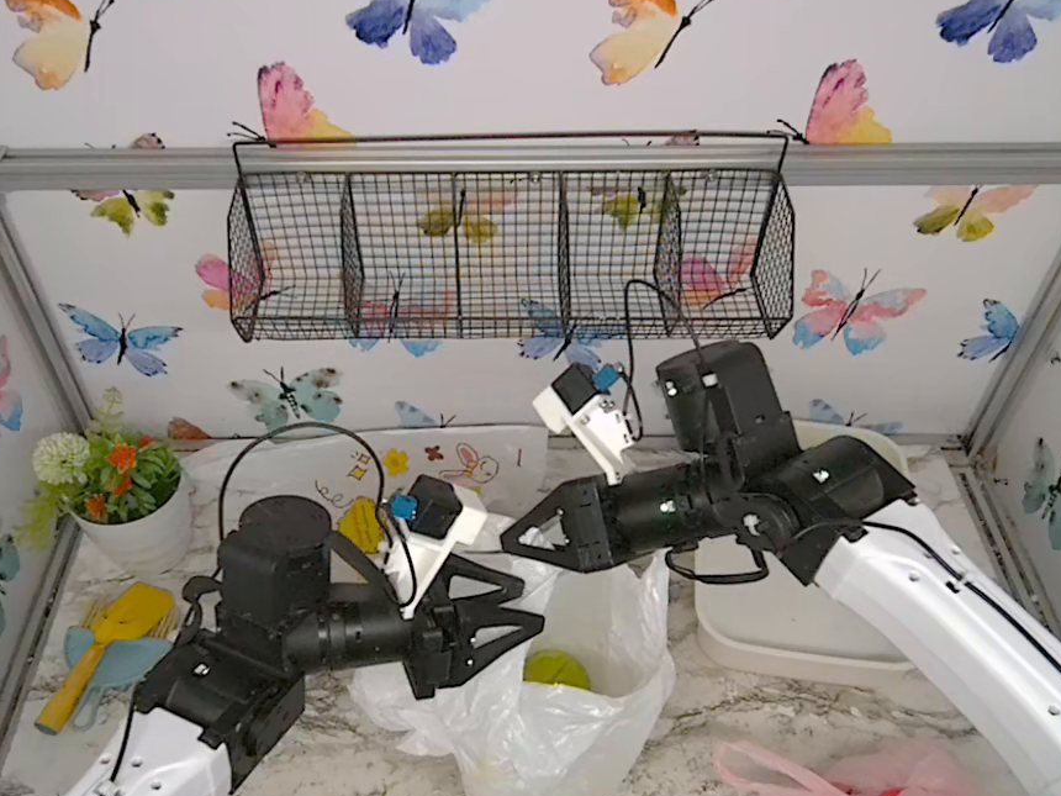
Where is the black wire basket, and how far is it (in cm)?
(353, 238), 99.7 cm
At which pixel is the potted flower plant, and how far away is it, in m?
(116, 485), 0.976 m
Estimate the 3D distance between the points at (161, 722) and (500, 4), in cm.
70.8
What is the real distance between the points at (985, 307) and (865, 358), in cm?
14.3
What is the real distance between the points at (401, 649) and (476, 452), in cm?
56.1
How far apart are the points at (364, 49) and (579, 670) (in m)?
0.642
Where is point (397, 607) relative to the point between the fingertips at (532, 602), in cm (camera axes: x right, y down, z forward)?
-9.4, -0.1, -5.8
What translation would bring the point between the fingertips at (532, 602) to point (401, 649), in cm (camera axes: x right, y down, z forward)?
-9.2, 2.8, -5.5
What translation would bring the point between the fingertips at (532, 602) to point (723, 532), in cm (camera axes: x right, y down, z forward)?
12.7, -5.2, -6.0
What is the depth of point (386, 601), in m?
0.634
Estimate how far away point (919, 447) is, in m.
1.232
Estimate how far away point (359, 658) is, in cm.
63.0
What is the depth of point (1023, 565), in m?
1.165
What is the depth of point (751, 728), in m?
0.975
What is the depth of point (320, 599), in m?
0.600
